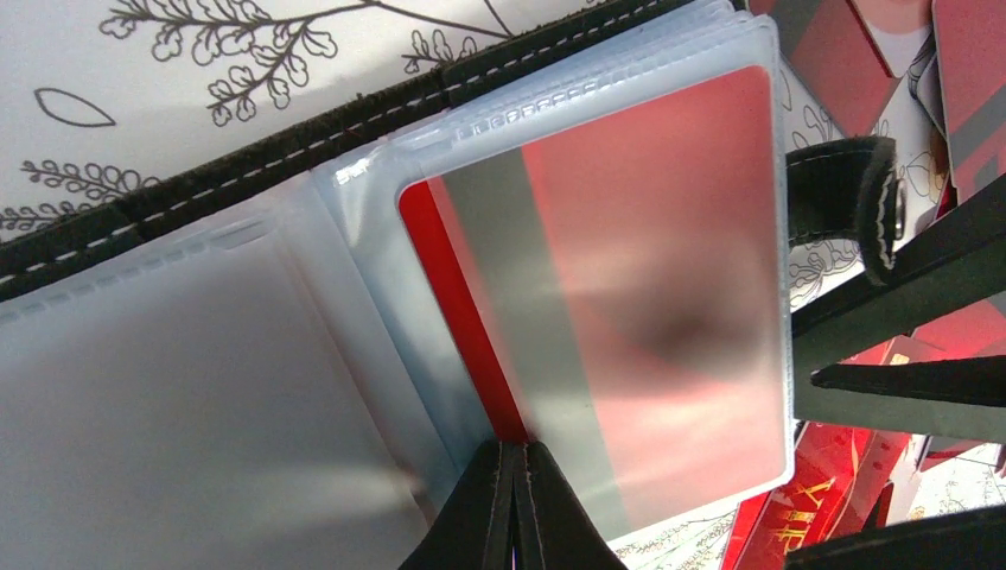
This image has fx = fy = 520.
the red VIP card seen at [596, 240] physical width: 5.4 centimeters
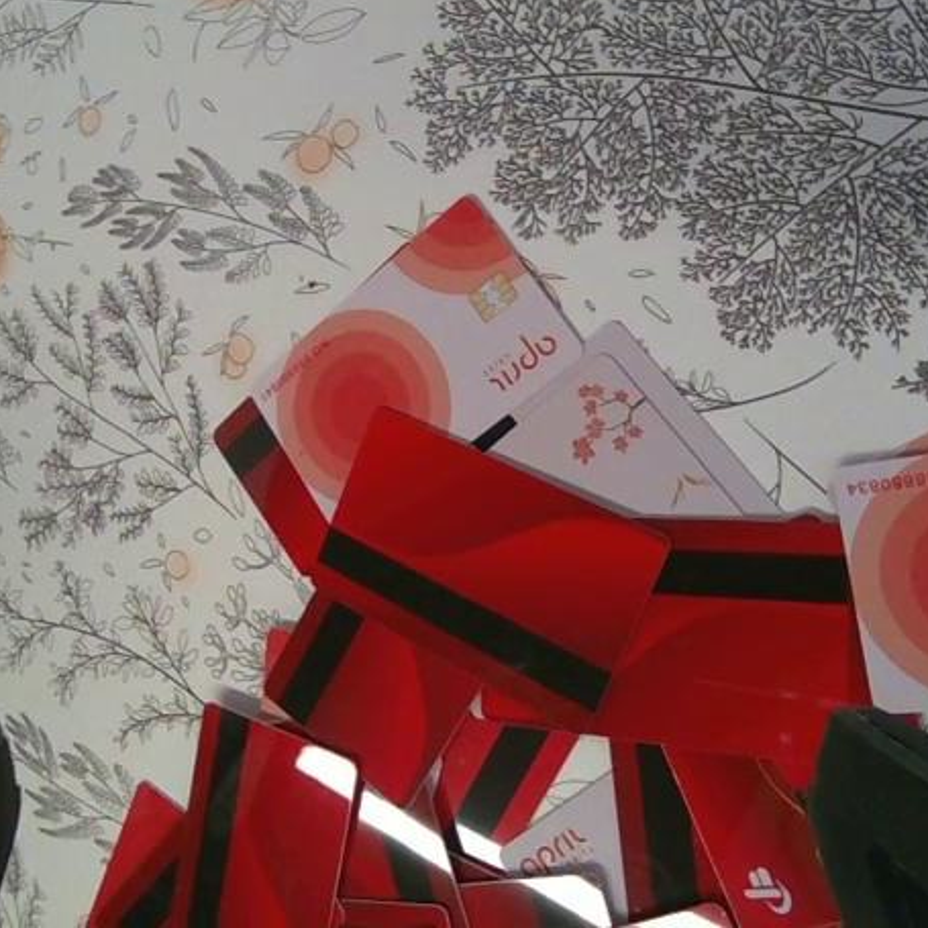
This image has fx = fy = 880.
the red credit card seen at [492, 565] physical width: 5.3 centimeters
